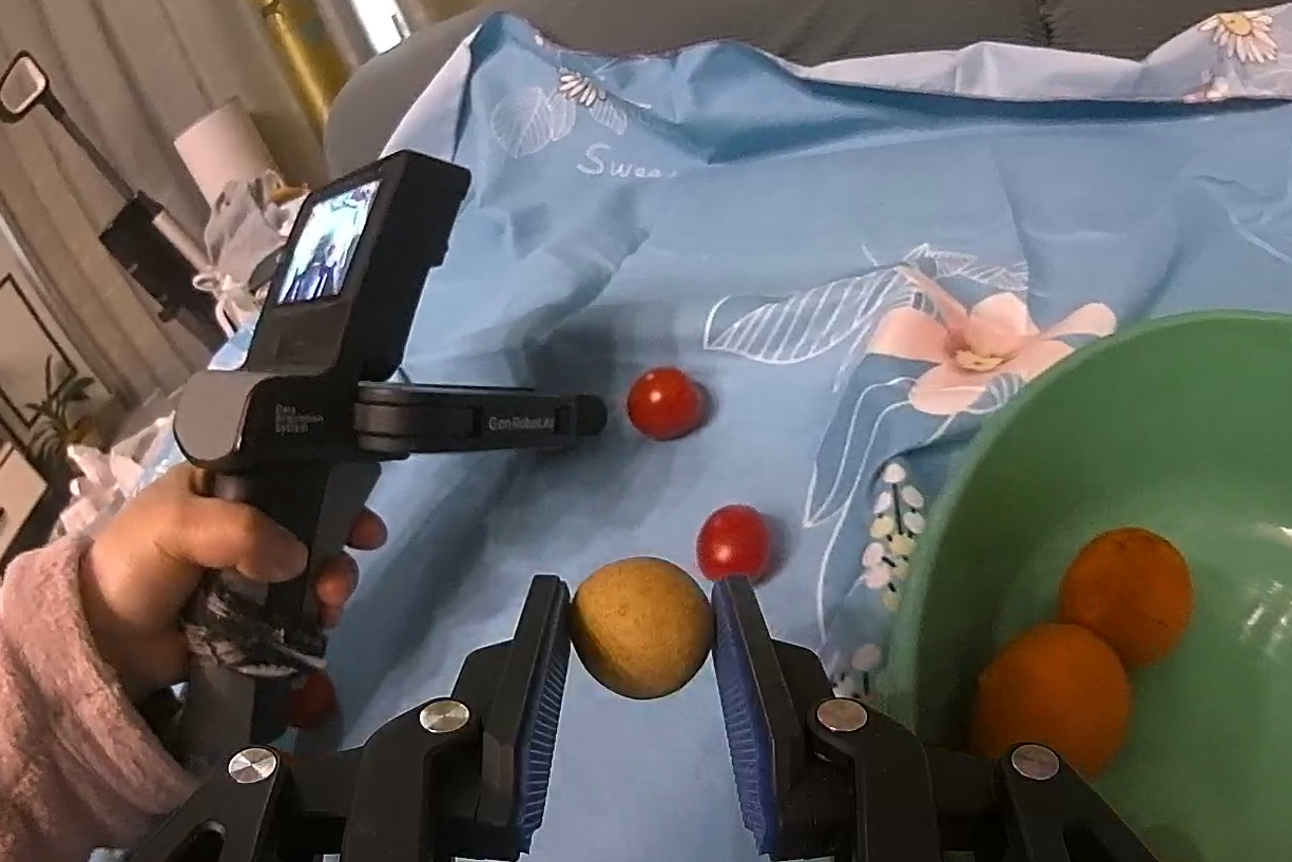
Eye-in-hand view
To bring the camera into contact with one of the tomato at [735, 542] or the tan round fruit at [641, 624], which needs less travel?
The tan round fruit.
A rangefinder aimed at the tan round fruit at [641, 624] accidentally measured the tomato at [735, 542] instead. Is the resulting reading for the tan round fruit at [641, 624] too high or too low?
Too high.
